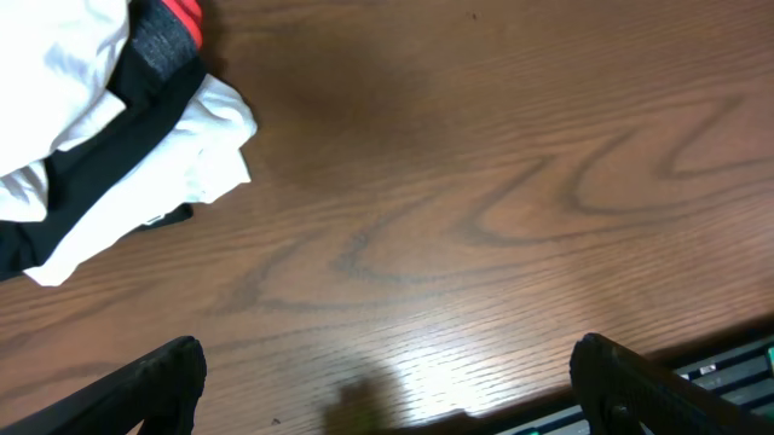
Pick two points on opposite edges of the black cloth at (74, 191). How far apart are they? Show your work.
True span ≈ 15.4 cm
Opposite edges: (18, 271), (156, 77)
Span in the image = √((156 − 18)² + (271 − 77)²) = 238 px
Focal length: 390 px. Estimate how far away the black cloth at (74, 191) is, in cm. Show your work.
Depth = focal length × true span / span in the image = 390 × 15.4 / 238 = 25.2 cm
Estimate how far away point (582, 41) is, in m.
0.36
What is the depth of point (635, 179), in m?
0.36
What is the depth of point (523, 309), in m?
0.35
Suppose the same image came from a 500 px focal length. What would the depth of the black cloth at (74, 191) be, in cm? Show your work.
Depth = focal length × true span / span in the image = 500 × 15.4 / 238 = 32.4 cm
